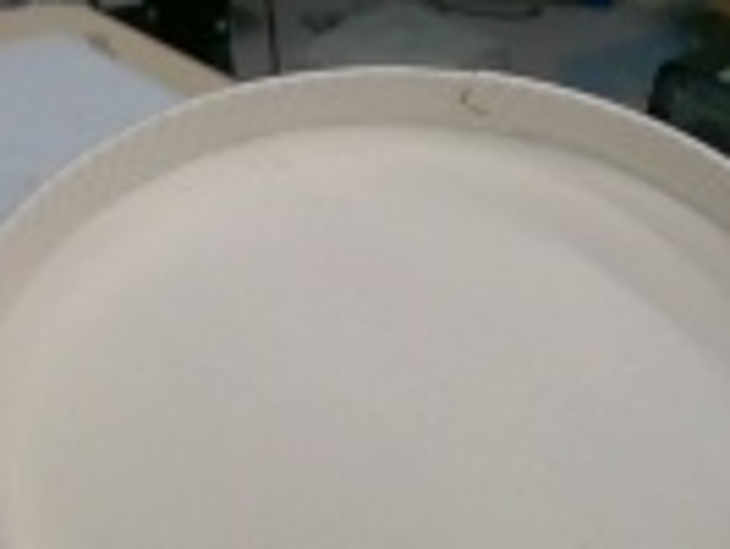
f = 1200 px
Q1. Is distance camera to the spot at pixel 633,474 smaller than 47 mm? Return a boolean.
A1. false

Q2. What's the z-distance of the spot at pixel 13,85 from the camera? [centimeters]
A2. 68.6 cm

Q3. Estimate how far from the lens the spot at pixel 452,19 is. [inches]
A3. 112.2 in

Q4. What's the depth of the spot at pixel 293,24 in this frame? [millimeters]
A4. 2722 mm

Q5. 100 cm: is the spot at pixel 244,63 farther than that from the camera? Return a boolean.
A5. true

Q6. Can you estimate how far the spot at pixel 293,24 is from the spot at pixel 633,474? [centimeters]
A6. 270.8 cm

